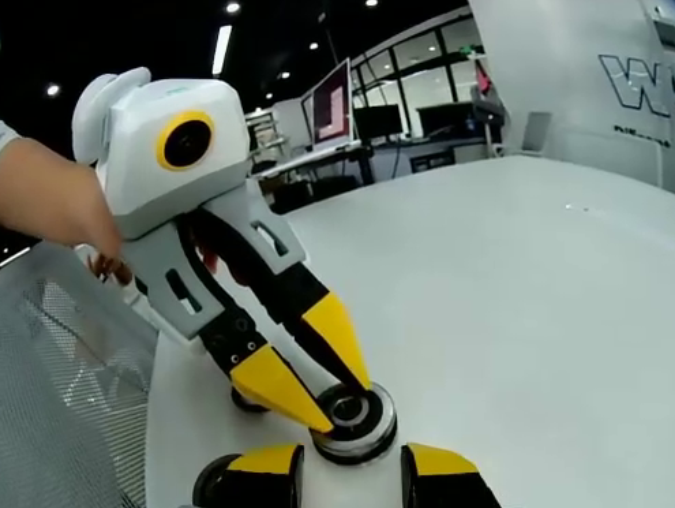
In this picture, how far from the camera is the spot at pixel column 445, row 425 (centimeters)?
11.3 cm
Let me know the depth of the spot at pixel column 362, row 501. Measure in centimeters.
8.8 cm
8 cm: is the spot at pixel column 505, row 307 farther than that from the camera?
Yes
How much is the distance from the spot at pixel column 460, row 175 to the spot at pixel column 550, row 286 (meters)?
0.464 m
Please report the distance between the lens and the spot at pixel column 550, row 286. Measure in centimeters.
18.1 cm
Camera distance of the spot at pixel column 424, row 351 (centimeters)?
16.2 cm
